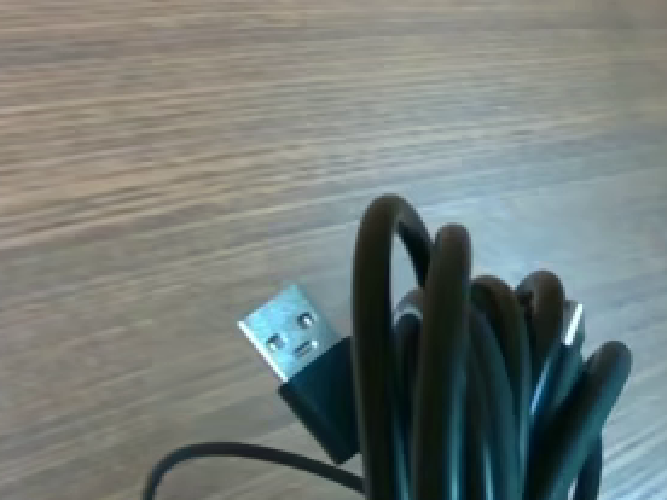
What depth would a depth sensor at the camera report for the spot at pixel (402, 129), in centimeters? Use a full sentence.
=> From the lens, the spot at pixel (402, 129) is about 31.3 centimetres away.
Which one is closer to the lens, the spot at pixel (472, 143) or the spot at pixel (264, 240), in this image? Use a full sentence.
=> Depth-wise, of the spot at pixel (472, 143) and the spot at pixel (264, 240), the nearer is the spot at pixel (264, 240).
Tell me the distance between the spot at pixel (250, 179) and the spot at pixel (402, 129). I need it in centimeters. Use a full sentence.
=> The direct distance between the spot at pixel (250, 179) and the spot at pixel (402, 129) works out to 6.8 centimetres.
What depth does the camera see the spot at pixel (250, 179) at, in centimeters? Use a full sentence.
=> Along the camera's viewing axis, the spot at pixel (250, 179) is 28.1 centimetres out.
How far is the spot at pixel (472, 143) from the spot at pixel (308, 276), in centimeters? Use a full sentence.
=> Going straight from the spot at pixel (472, 143) to the spot at pixel (308, 276) covers 9.6 centimetres.
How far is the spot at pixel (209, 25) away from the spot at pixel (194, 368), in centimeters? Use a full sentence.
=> As the crow flies, the spot at pixel (209, 25) to the spot at pixel (194, 368) is 11.6 centimetres.
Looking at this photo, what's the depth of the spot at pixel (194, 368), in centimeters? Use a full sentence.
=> Seen from the camera, the spot at pixel (194, 368) lies at a depth of 26.2 centimetres.
